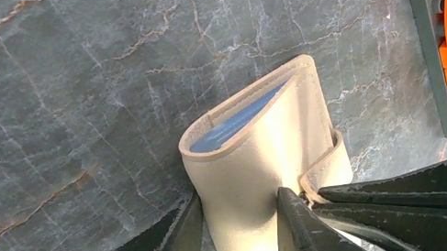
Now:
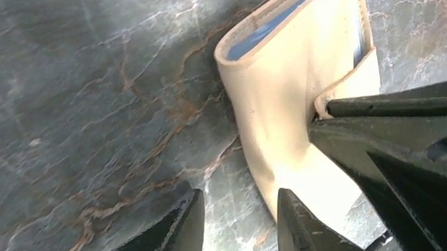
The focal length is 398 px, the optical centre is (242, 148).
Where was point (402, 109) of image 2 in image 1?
moved
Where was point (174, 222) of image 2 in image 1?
on the gripper
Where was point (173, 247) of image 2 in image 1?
on the gripper
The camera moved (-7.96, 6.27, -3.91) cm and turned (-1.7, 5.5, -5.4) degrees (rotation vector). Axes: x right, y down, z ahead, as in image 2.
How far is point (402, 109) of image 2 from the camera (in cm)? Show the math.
Match in image 1: it moved, so can't triangulate
Depth by eye ≈ 12.4 cm
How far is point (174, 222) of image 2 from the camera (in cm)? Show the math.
Match in image 1: it moves with the camera, so can't triangulate
Depth by eye ≈ 10.7 cm
